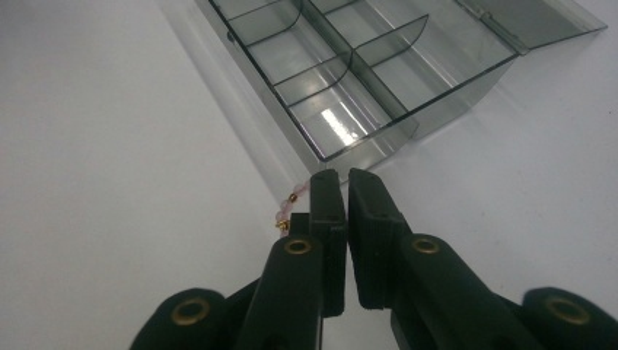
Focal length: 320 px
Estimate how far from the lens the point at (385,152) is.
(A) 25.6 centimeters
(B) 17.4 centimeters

(B) 17.4 centimeters

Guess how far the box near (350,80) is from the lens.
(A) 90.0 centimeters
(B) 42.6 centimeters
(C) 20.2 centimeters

(C) 20.2 centimeters

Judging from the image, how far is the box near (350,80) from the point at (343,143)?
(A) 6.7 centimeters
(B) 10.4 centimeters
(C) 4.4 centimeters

(C) 4.4 centimeters

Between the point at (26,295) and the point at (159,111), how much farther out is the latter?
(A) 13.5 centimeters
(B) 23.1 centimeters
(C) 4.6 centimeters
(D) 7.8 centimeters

(C) 4.6 centimeters

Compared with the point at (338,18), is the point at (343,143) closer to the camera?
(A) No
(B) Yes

(B) Yes

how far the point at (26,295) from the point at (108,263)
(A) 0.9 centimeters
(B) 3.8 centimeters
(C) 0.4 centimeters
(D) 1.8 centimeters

(B) 3.8 centimeters

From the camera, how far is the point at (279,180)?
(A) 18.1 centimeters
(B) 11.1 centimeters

(A) 18.1 centimeters

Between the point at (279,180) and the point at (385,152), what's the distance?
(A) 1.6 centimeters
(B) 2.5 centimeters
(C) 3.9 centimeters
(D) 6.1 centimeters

(D) 6.1 centimeters

